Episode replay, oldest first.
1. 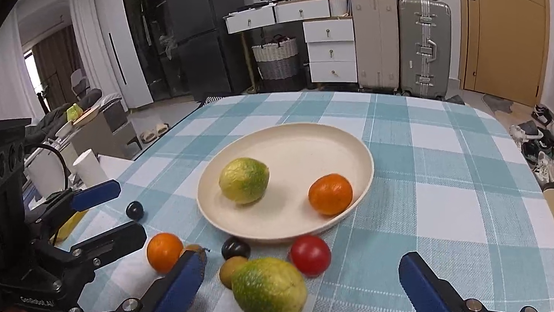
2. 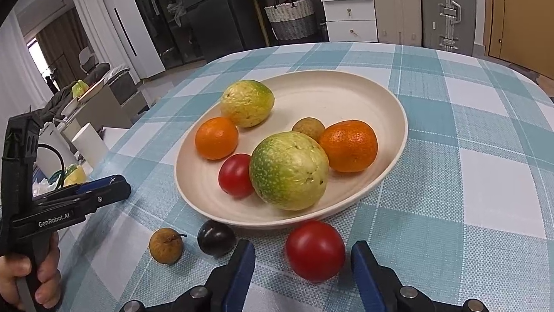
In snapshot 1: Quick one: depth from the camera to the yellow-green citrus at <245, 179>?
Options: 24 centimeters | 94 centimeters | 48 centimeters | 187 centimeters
24 centimeters
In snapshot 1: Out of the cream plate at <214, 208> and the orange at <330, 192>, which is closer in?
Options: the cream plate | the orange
the orange
